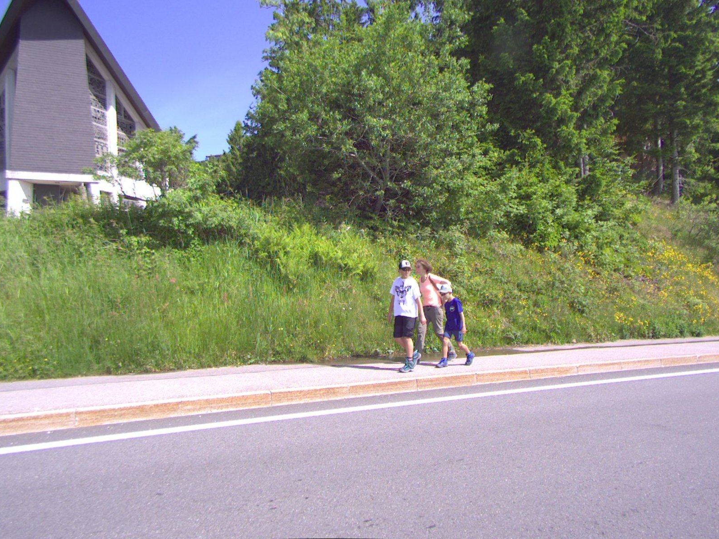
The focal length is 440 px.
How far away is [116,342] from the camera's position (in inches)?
262

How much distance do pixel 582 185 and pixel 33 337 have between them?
641 inches

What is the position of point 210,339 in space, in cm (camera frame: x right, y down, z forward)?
(-249, 113, 723)

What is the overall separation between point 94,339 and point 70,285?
1.28 m

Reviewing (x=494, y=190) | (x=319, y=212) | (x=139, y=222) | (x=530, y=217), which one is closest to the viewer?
(x=139, y=222)

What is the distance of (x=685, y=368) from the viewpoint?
7610 millimetres

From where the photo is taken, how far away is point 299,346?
25.9 feet

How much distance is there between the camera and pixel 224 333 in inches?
293

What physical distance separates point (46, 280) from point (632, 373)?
9.63 m

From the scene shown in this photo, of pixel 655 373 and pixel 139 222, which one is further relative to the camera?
pixel 139 222

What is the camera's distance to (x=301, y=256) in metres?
9.39

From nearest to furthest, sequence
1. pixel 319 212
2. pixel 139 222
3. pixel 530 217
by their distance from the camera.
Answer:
pixel 139 222, pixel 319 212, pixel 530 217

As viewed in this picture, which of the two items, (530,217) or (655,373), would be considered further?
(530,217)

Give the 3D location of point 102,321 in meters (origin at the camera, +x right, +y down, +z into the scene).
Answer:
(-3.99, 0.78, 6.64)

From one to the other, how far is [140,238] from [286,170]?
4.88 meters

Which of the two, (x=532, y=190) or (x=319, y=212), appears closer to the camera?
(x=319, y=212)

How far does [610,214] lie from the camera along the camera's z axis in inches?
701

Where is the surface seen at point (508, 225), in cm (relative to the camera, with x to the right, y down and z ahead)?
(464, -133, 1414)

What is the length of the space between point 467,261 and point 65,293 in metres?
9.27

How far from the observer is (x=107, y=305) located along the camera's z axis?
7.20 meters

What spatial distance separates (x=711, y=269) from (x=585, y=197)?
249 inches

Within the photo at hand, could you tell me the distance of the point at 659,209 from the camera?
21389 mm

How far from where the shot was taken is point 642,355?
26.1ft
